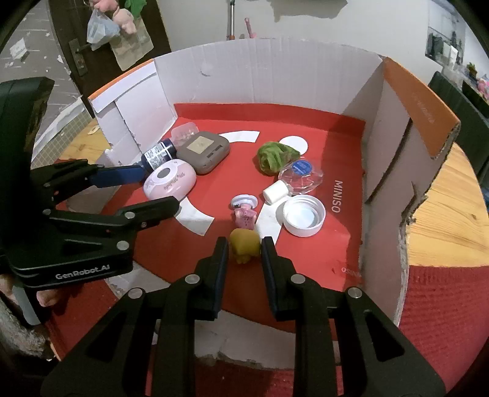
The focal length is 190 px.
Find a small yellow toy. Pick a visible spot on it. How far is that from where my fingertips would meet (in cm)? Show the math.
Where the fingertips would meet: at (244, 246), depth ≈ 12.9 cm
Small yellow toy: at (243, 240), depth ≈ 11.8 cm
Ahead = object depth − fingertip depth = 11.8 − 12.9 = -1.1 cm
Right of the fingertips ≈ -0.1 cm
Down from the fingertips ≈ -0.8 cm
Total distance = √(ahead² + right² + down²) = √((-1.1)² + (-0.1)² + (-0.8)²) = 1.4 cm
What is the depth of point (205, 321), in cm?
10.7
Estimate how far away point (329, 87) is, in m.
0.154
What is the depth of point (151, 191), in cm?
15.4
